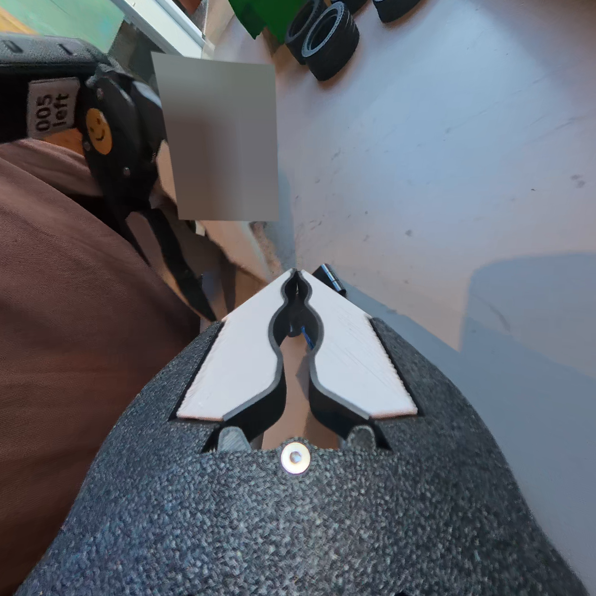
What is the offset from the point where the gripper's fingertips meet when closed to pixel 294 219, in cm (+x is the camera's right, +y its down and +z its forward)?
(-0.3, -4.8, 4.6)

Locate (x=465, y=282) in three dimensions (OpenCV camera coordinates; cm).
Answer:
(7.3, -0.7, 10.9)

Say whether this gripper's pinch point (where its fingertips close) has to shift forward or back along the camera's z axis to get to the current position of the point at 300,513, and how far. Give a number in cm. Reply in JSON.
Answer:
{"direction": "back", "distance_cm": 10.9}

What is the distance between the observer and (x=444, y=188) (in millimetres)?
125

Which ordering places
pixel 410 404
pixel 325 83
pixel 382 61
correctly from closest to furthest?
pixel 410 404
pixel 382 61
pixel 325 83

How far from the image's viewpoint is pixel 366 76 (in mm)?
183

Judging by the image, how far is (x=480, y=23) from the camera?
0.13 meters

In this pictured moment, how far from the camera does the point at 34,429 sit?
181 millimetres

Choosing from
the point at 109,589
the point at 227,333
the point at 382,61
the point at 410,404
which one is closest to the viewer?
the point at 109,589

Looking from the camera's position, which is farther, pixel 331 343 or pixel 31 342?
pixel 31 342

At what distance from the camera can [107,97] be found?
146 mm

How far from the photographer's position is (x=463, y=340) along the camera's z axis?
0.342 ft

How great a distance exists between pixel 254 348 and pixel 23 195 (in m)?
0.30

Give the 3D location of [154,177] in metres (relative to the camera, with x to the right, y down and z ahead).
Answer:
(-0.099, -0.083, 0.173)

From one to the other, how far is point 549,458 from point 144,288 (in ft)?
1.00

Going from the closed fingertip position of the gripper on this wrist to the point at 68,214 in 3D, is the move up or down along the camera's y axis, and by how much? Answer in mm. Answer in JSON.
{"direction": "up", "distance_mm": 68}

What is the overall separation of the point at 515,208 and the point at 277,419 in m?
0.12

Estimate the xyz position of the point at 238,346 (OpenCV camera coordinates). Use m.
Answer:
(-0.020, 0.016, 0.084)

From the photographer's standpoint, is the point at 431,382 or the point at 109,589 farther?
the point at 431,382

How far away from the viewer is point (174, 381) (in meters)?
0.07

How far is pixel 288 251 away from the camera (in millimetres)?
193

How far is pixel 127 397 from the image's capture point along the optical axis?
0.21 meters

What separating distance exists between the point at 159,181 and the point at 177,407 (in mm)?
173

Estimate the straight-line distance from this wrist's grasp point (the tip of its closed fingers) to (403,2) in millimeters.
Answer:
197

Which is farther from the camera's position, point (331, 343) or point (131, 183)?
point (131, 183)

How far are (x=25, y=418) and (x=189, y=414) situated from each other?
0.21 metres

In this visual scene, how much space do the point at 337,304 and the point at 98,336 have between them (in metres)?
0.23
